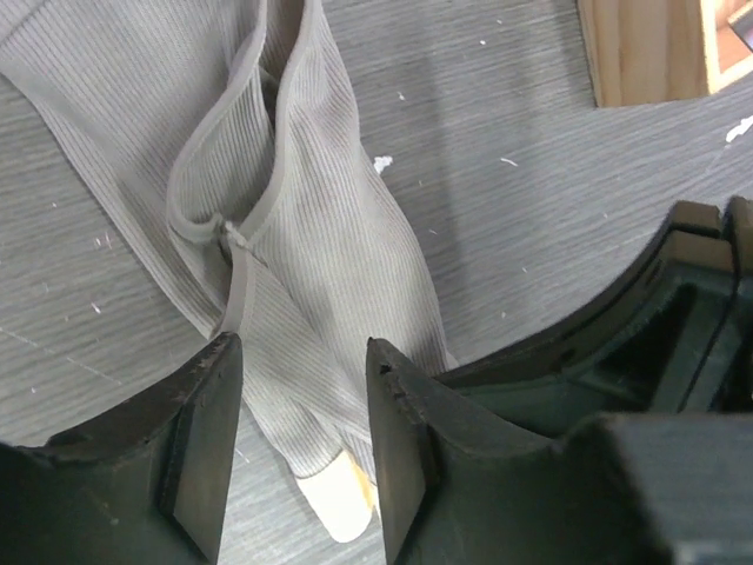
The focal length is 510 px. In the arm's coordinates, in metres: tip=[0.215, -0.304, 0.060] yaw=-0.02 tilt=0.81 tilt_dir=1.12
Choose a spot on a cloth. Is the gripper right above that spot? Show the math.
Cloth: pixel (187, 93)
Going straight down, the gripper lands at: (271, 327)
Offset right in the image ≈ -0.025 m
Offset up in the image ≈ 0.077 m
Image right, in the arm's axes = (cos(yaw), sin(yaw)) = (cos(-0.02), sin(-0.02)) = (1.000, -0.020)
Image up, in the arm's axes = (-sin(yaw), cos(yaw)) = (0.020, 1.000)
Move = offset right × image right + offset up × image up = -0.025 × (1.000, -0.020) + 0.077 × (0.020, 1.000) = (-0.023, 0.077) m
Goal = tip + move = (0.215, -0.304) + (-0.023, 0.077) = (0.192, -0.227) m
Length of the move = √((-0.023)² + 0.077²) = 0.080 m
Lined up (within 0.02 m)? 0.080 ≥ 0.02, so no
